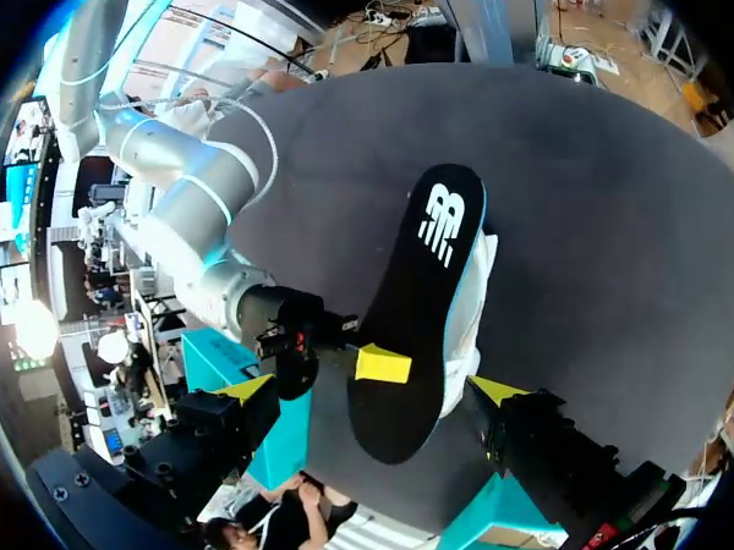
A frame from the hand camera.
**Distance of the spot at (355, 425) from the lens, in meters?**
0.215 m.

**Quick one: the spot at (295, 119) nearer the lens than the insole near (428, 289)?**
No.

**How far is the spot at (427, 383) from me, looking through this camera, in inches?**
7.1 in.

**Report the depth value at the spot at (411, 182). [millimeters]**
376 mm.

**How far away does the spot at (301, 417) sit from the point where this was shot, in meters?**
0.492 m.

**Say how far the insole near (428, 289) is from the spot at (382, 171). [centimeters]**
28.1 cm.

